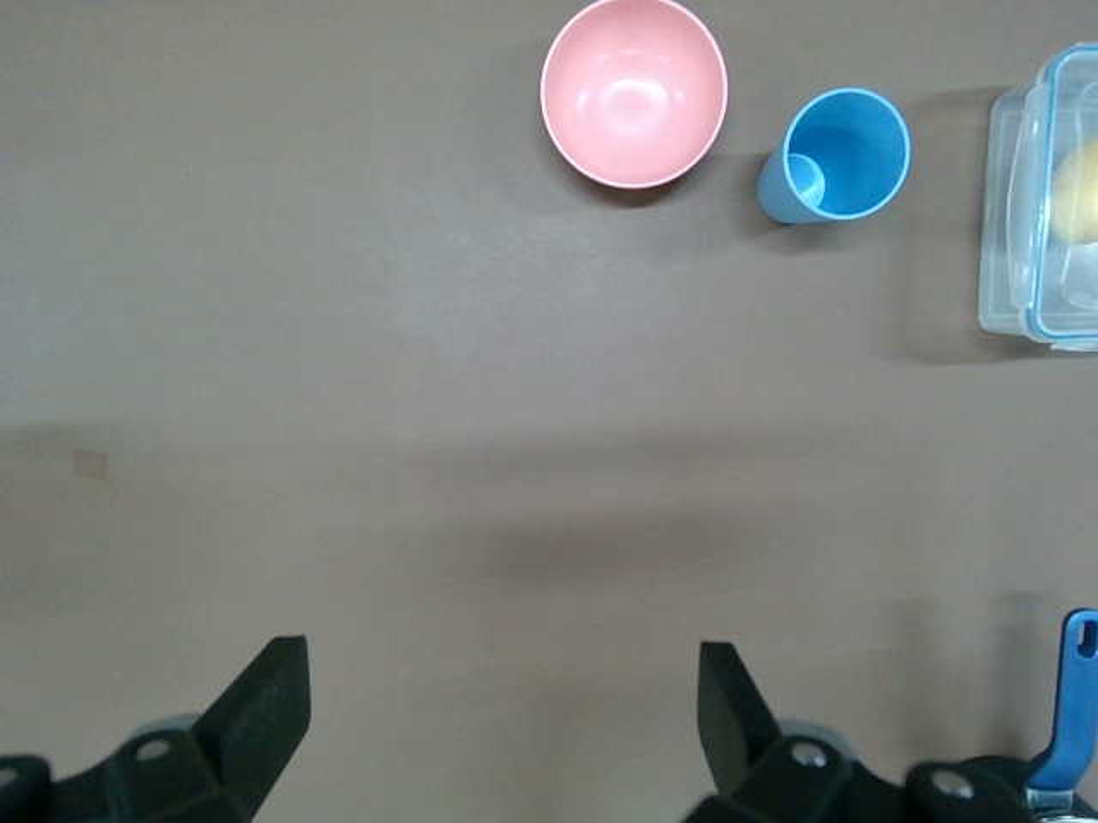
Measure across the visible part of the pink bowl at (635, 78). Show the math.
Actual size ~ 13.6 cm
Edge pixels: (541, 94), (726, 94)
Size in pixels = 726 - 541 = 185 px
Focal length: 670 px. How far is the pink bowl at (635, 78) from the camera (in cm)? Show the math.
Distance from the camera = focal length * actual size / size in pixels = 670 * 13.6 / 185 = 49.3 cm
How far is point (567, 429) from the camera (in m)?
0.562
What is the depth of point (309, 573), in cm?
58.0
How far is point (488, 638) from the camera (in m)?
0.585
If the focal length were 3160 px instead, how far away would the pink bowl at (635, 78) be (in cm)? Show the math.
Distance from the camera = focal length * actual size / size in pixels = 3160 * 13.6 / 185 = 232.3 cm
